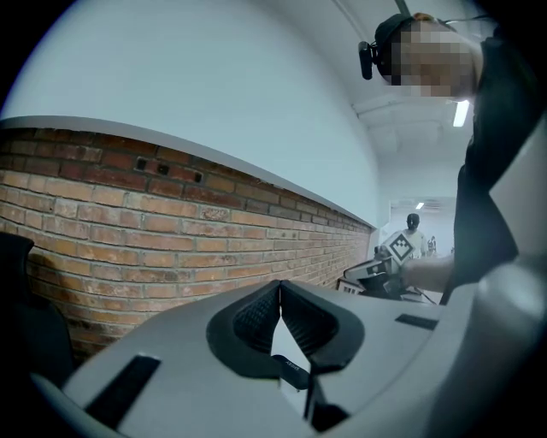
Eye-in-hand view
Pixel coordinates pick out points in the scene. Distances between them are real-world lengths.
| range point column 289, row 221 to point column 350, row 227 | 1.084 m |
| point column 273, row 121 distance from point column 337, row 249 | 1.178 m |
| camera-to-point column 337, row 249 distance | 1.172 m |
